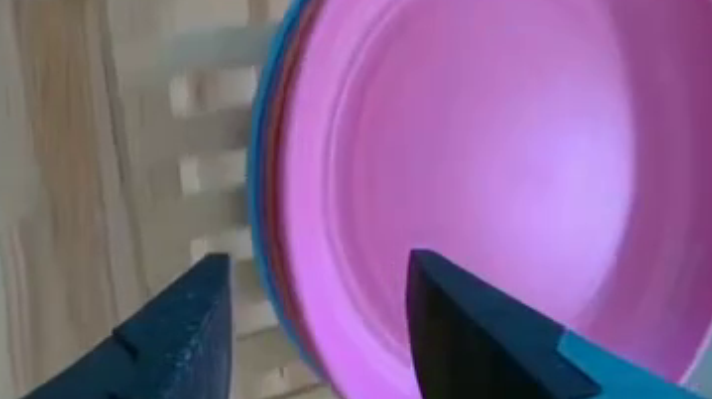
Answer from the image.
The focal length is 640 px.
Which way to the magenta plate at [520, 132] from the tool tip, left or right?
right
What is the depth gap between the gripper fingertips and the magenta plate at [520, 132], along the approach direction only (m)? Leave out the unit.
0.104
